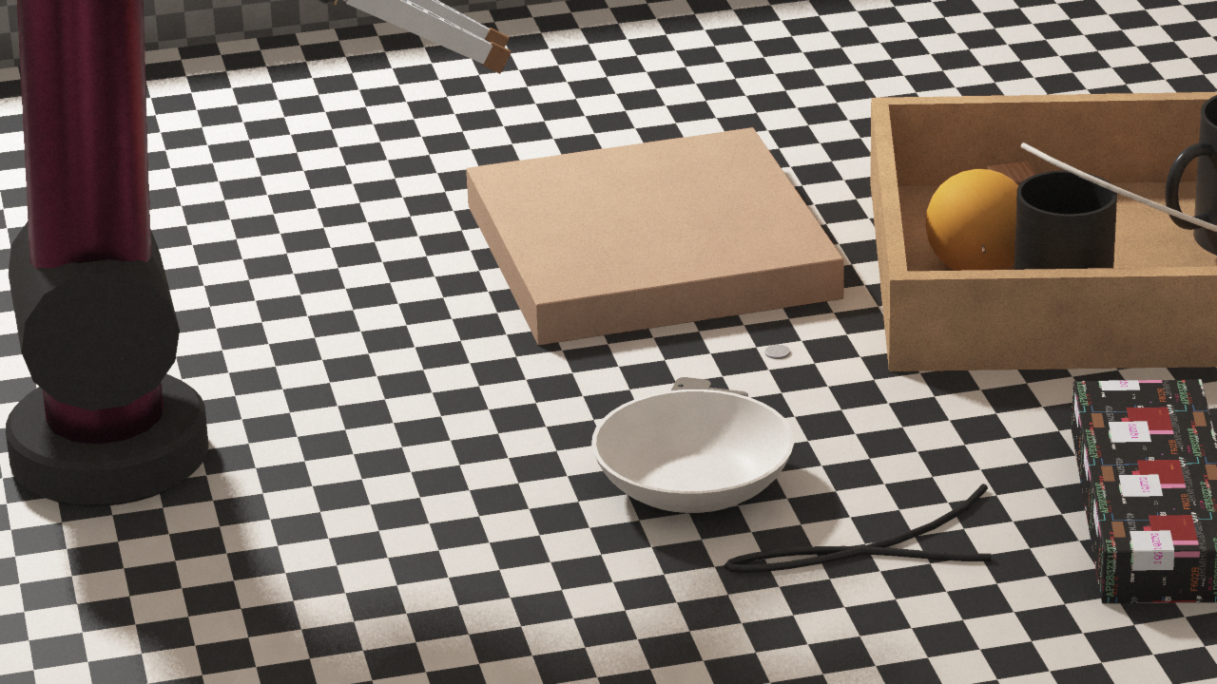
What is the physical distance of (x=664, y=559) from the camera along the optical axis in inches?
92.75

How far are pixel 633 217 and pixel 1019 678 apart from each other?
24.43 inches

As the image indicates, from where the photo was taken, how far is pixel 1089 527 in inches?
93.27

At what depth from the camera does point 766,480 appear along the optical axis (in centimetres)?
237.7

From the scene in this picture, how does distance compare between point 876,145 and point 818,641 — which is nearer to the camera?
point 818,641

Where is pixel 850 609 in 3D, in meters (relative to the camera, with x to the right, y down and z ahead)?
(0.156, 0.173, 2.298)

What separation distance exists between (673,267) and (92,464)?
0.477 metres

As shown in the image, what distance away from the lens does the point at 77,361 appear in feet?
7.819

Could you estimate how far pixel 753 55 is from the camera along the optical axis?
9.970 ft

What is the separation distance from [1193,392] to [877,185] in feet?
1.193

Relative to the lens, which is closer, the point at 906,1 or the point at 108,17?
the point at 108,17

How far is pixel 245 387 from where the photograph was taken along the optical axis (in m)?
2.569

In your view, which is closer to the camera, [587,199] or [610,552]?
[610,552]

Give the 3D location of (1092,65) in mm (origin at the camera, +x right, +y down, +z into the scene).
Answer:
(409, -234, 3004)

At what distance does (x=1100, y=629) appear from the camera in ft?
7.448

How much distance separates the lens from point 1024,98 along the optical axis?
9.117 feet

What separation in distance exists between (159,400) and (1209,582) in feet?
2.386
